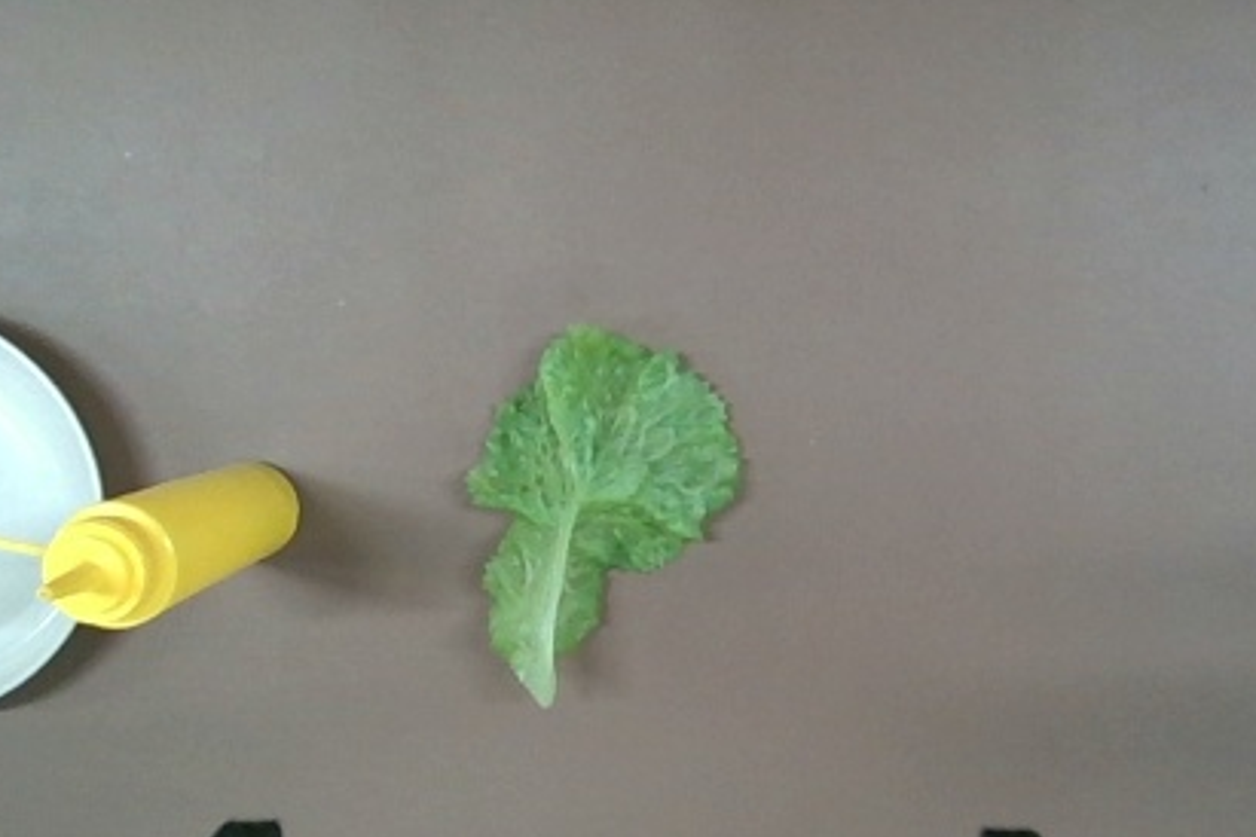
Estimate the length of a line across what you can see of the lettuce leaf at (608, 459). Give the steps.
Physical size ≈ 14.0 cm
Endpoints: (487, 591), (689, 373)
Apparent size = √((689 − 487)² + (591 − 373)²) = 297 px
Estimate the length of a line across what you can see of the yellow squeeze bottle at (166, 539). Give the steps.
Physical size ≈ 4.3 cm
Endpoints: (150, 489), (185, 597)
Apparent size = √((185 − 150)² + (597 − 489)²) = 114 px
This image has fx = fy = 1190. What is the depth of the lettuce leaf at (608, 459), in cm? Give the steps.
Depth = focal length × physical size / apparent size = 1190 × 14.0 / 297 = 56.1 cm
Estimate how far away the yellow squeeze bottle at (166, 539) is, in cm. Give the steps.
Depth = focal length × physical size / apparent size = 1190 × 4.3 / 114 = 44.9 cm
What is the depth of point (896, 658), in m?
0.577
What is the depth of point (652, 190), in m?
0.563
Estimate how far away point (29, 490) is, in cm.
56.6
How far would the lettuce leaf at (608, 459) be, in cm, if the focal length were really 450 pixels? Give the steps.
Depth = focal length × physical size / apparent size = 450 × 14.0 / 297 = 21.2 cm
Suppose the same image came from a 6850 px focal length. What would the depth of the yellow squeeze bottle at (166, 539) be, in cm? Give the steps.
Depth = focal length × physical size / apparent size = 6850 × 4.3 / 114 = 258.4 cm
